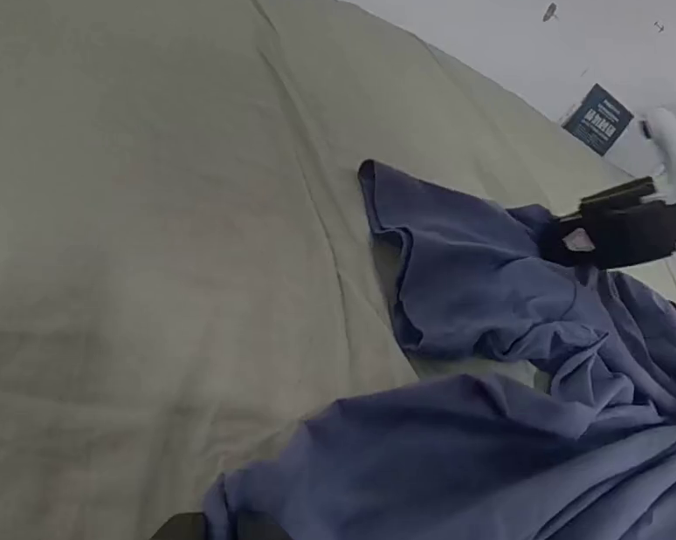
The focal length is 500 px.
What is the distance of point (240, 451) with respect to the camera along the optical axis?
0.564 feet

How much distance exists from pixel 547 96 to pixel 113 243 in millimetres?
1104

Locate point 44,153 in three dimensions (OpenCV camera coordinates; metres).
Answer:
(-0.141, -0.060, 0.210)

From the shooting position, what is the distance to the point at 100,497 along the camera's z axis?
0.439 feet

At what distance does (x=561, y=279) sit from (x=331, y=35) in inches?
15.70

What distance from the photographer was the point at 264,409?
0.19 metres

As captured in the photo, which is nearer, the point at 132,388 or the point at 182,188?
the point at 132,388

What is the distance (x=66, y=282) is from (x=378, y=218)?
190 millimetres

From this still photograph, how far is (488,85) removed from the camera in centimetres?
83.9

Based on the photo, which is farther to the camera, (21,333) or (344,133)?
(344,133)

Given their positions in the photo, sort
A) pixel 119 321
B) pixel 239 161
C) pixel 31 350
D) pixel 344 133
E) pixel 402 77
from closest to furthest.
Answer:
pixel 31 350, pixel 119 321, pixel 239 161, pixel 344 133, pixel 402 77

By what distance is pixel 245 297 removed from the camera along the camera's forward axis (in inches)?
8.68

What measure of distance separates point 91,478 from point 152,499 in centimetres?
2.2

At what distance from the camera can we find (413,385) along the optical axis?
20.5 cm

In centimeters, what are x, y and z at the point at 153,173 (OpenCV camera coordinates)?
(-9.4, -5.1, 24.1)

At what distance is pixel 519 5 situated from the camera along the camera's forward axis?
0.89m

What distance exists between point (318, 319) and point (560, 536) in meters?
0.15

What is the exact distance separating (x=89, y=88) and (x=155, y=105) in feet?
0.14

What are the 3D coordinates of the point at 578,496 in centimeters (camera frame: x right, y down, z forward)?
(11.4, 9.8, 19.7)

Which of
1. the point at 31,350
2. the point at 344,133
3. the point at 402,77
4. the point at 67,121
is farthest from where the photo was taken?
the point at 402,77

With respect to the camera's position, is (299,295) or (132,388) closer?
(132,388)

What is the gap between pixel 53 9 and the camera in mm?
306

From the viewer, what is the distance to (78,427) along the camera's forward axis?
144 mm
